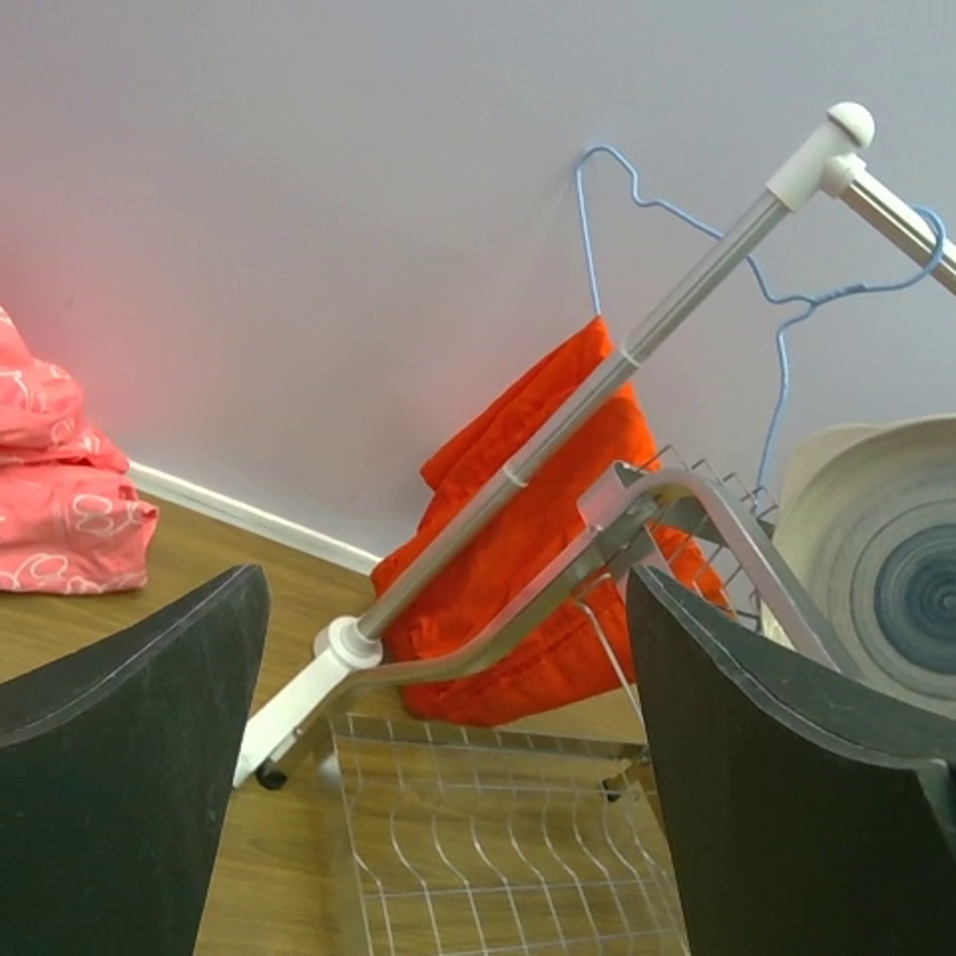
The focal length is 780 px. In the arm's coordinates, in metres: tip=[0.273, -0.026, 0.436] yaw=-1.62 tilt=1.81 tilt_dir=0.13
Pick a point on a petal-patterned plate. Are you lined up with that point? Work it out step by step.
Petal-patterned plate: at (921, 526)
Going straight down, the gripper lands: below the image
Gap right in the image ≈ 0.262 m
Gap up in the image ≈ 0.201 m
Image right, in the arm's axes = (cos(yaw), sin(yaw)) = (cos(-1.62), sin(-1.62)) = (-0.049, -0.999)
Image up, in the arm's axes = (-sin(yaw), cos(yaw)) = (0.999, -0.049)
Move = gap right * image right + gap up * image up = 0.262 * (-0.049, -0.999) + 0.201 * (0.999, -0.049) = (0.188, -0.272) m
Target = tip + move = (0.273, -0.026) + (0.188, -0.272) = (0.461, -0.298) m
Distance to move = sqrt(0.188^2 + (-0.272)^2) = 0.331 m
Lined up (within 0.02 m)? 0.331 >= 0.02, so no
